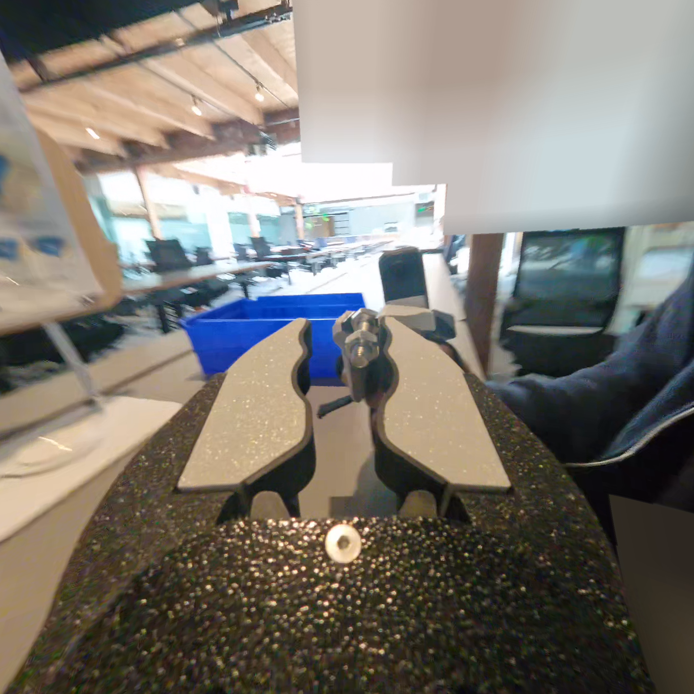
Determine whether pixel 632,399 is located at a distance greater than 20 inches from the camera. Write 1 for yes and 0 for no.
0

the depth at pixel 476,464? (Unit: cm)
roughly 6.6 centimeters

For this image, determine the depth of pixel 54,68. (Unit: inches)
roughly 147.9 inches

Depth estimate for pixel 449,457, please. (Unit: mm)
roughly 67 millimeters

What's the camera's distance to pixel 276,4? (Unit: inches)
roughly 121.1 inches

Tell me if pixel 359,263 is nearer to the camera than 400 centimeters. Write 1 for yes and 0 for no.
1

